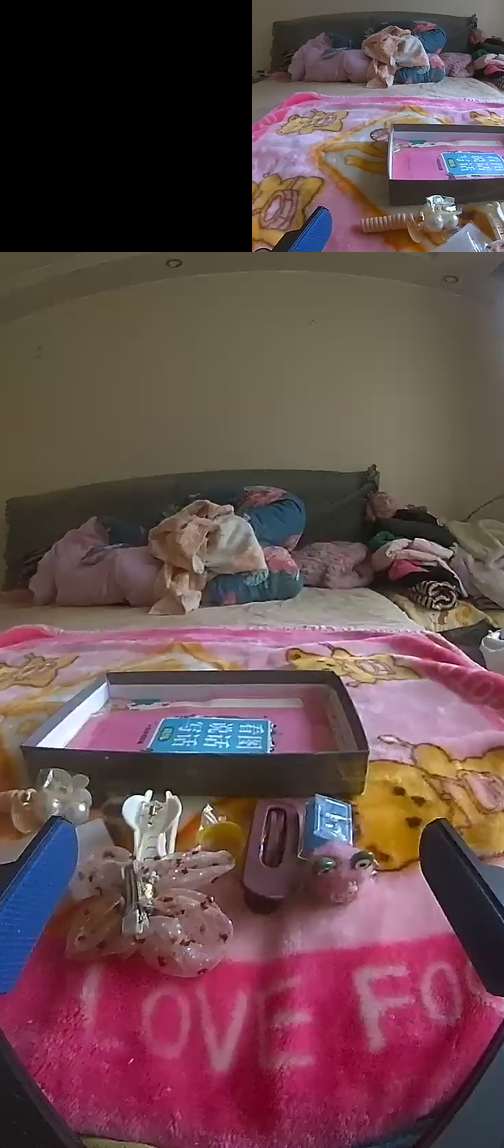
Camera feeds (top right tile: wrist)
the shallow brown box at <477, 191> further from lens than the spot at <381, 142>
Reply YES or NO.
NO
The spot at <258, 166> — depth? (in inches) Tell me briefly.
The distance from the camera to the spot at <258, 166> is 15.2 in.
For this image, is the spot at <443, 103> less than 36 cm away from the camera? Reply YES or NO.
NO
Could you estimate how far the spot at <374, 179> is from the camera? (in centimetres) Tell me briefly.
The z-distance from the camera to the spot at <374, 179> is 34.6 cm.
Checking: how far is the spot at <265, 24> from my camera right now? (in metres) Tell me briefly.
The camera is separated from the spot at <265, 24> by 2.236 m.
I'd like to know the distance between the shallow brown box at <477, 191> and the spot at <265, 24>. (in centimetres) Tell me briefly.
Straight-line distance, the shallow brown box at <477, 191> to the spot at <265, 24>: 284.5 cm.
